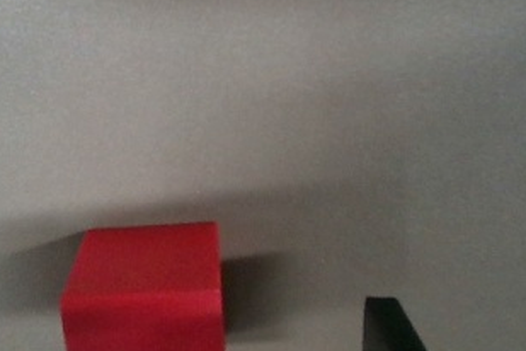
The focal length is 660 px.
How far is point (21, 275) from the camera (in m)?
0.17
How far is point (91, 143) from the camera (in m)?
0.16
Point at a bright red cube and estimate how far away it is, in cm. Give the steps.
Position in the image: (147, 327)
Edge pixels: (63, 333), (224, 323)
Apparent size = √((224 − 63)² + (333 − 323)²) = 161 px
Real size ≈ 3.3 cm
Depth = focal length × real size / apparent size = 660 × 3.3 / 161 = 13.5 cm
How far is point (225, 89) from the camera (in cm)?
16.0
